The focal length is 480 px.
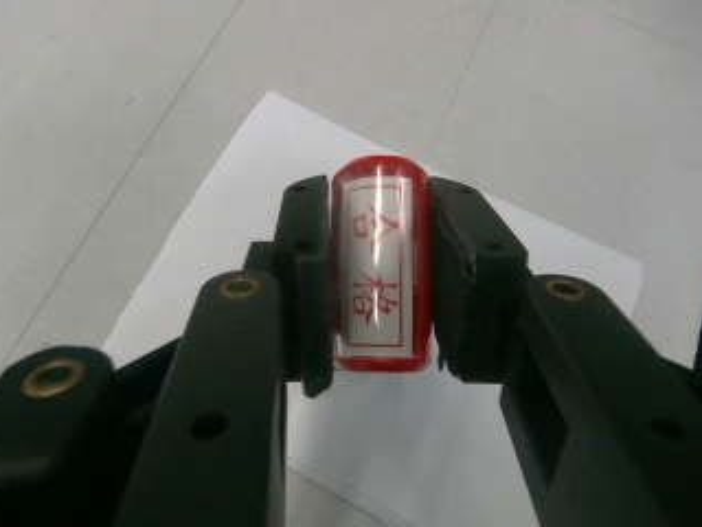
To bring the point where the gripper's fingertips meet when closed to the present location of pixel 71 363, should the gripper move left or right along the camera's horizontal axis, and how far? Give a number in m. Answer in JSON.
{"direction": "left", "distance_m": 0.041}

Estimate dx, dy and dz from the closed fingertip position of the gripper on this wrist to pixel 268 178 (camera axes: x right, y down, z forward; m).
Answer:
(-0.031, -0.024, 0.055)

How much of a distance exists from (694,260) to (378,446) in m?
0.131

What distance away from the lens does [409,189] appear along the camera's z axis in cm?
10.5

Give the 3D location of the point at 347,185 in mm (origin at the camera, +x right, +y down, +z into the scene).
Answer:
(-1, -17, 107)

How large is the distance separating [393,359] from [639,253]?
11.8cm

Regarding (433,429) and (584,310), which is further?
(433,429)

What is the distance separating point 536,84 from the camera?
18.6cm

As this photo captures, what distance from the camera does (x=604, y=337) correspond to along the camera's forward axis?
0.068m

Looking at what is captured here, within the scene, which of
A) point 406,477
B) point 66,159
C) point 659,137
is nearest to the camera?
point 406,477

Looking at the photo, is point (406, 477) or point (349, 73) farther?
point (349, 73)

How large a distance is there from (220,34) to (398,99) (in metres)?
0.072

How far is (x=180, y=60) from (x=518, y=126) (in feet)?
0.420

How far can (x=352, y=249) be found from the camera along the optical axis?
0.340ft

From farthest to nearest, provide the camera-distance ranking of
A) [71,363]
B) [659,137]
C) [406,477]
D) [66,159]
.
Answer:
[659,137]
[66,159]
[406,477]
[71,363]

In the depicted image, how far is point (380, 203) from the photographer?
0.104m

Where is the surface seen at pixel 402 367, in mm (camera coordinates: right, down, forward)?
(11, 22, 103)

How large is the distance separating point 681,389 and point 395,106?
14.1 centimetres

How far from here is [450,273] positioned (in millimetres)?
93

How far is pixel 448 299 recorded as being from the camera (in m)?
0.094

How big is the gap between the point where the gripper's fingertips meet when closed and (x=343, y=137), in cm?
7.5

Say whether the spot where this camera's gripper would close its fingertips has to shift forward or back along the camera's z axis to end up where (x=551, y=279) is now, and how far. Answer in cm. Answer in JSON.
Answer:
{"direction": "back", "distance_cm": 2.5}

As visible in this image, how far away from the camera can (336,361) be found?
104mm

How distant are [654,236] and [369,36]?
0.425 ft

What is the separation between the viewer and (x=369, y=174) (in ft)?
0.345

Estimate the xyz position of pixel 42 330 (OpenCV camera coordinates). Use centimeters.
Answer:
(-9.5, 2.1, 14.4)

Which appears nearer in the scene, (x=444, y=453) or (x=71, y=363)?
(x=71, y=363)
